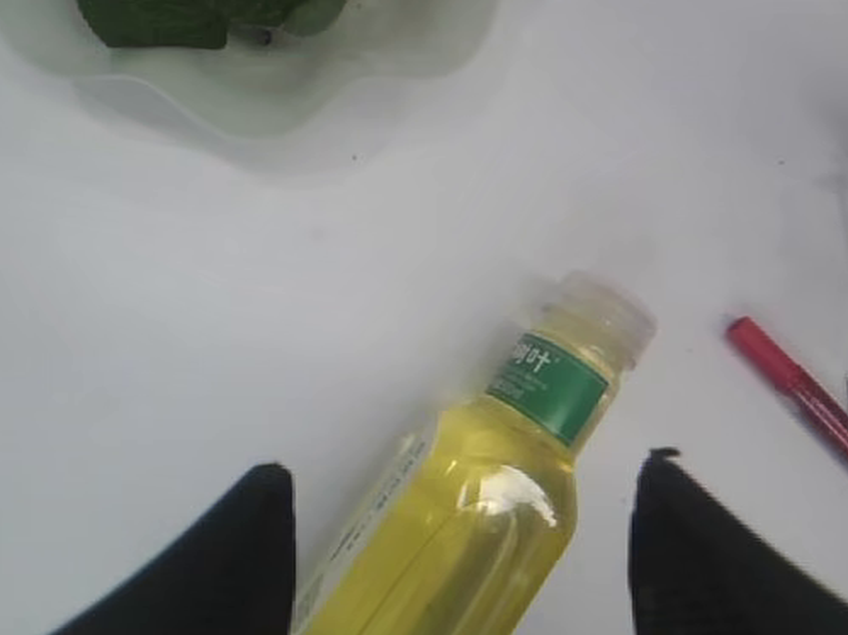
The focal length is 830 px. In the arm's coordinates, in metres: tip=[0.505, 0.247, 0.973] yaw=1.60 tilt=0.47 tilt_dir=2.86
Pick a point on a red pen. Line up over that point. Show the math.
Red pen: pixel (825, 415)
Going straight down, the gripper lands at: (374, 423)
Offset right in the picture ≈ 0.184 m
Offset up in the picture ≈ 0.005 m
Picture right, in the arm's axes = (cos(yaw), sin(yaw)) = (cos(1.60), sin(1.60)) = (-0.029, 1.000)
Picture up, in the arm's axes = (-sin(yaw), cos(yaw)) = (-1.000, -0.029)
Move = offset right * picture right + offset up * picture up = 0.184 * (-0.029, 1.000) + 0.005 * (-1.000, -0.029) = (-0.010, 0.184) m
Target = tip + move = (0.505, 0.247) + (-0.010, 0.184) = (0.495, 0.431) m
Length of the move = sqrt((-0.010)^2 + 0.184^2) = 0.184 m
Lined up already (within 0.02 m)? 0.184 >= 0.02, so no
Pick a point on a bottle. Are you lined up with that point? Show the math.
Bottle: pixel (432, 574)
Going straight down, the gripper lands at: (374, 423)
Offset right in the picture ≈ 0.017 m
Offset up in the picture ≈ -0.046 m
Picture right, in the arm's axes = (cos(yaw), sin(yaw)) = (cos(1.60), sin(1.60)) = (-0.029, 1.000)
Picture up, in the arm's axes = (-sin(yaw), cos(yaw)) = (-1.000, -0.029)
Move = offset right * picture right + offset up * picture up = 0.017 * (-0.029, 1.000) + (-0.046) * (-1.000, -0.029) = (0.046, 0.018) m
Target = tip + move = (0.505, 0.247) + (0.046, 0.018) = (0.551, 0.265) m
Length of the move = sqrt(0.046^2 + 0.018^2) = 0.049 m
Lined up (within 0.02 m)? 0.049 >= 0.02, so no
